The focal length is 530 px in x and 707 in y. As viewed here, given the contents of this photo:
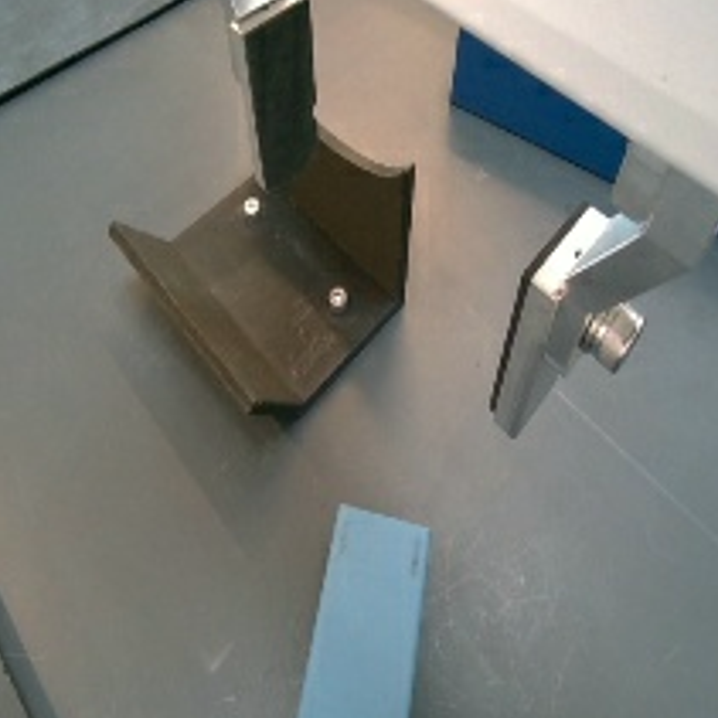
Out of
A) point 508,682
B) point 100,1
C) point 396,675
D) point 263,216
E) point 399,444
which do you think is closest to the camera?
point 396,675

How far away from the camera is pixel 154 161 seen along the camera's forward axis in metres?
0.357

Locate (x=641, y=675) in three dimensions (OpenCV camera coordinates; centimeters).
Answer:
(11.8, 9.9, 21.8)

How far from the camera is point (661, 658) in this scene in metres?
0.220

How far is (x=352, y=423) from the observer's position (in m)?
0.271

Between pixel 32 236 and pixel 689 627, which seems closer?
pixel 689 627

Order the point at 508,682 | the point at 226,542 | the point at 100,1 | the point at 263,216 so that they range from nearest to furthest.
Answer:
the point at 508,682 → the point at 226,542 → the point at 263,216 → the point at 100,1

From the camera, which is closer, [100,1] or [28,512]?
[28,512]

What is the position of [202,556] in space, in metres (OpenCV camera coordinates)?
(-0.071, 0.067, 0.241)

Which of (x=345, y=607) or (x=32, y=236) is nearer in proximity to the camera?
(x=345, y=607)

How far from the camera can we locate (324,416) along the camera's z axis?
0.272 meters

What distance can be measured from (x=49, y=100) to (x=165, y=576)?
0.972 ft

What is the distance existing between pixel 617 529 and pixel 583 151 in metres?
0.194

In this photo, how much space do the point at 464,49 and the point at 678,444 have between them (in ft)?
0.751

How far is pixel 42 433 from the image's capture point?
0.268 meters

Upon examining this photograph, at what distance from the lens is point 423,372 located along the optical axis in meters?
0.284

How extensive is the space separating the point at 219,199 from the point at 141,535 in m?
0.170

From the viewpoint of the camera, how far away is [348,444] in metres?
0.266

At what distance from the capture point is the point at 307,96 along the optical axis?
0.526 ft

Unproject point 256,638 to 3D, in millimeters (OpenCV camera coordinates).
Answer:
(-44, 90, 225)

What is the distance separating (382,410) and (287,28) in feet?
0.522

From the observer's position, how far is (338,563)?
0.213 m

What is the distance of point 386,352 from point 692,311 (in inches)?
7.04
